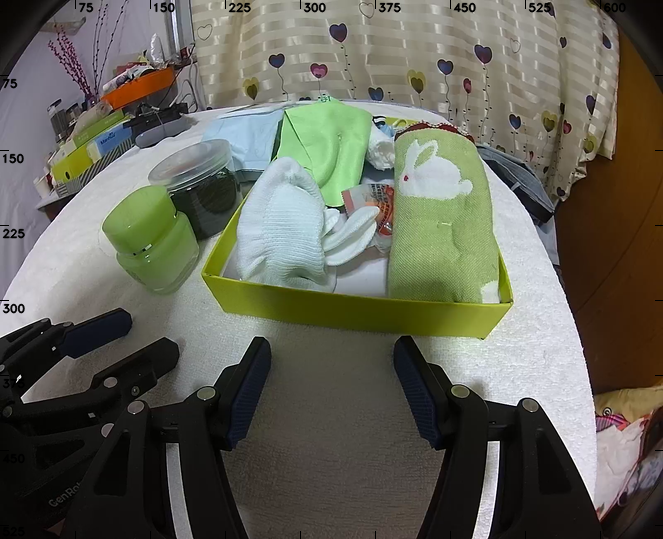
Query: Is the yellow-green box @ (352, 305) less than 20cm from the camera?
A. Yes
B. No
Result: A
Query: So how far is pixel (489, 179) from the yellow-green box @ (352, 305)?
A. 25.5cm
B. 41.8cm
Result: A
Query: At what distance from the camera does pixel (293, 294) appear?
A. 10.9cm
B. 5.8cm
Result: A
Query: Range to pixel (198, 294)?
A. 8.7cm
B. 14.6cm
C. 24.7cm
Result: B
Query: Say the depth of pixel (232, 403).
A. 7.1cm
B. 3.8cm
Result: A
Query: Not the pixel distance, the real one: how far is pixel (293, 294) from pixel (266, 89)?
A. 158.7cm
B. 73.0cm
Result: B
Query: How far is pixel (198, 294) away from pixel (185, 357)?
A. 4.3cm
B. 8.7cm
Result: A
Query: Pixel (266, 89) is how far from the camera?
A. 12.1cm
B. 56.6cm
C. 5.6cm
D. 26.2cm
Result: B
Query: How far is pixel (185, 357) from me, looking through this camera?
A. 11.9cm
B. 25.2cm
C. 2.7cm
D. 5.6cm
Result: A
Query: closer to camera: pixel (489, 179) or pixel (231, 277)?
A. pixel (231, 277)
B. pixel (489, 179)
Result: A
